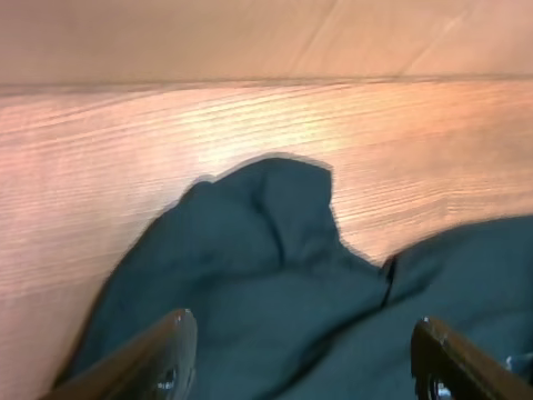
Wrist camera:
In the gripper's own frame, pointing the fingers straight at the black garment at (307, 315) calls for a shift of 0.1 cm to the right and 17.8 cm down.
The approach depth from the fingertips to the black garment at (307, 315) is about 19.2 cm.
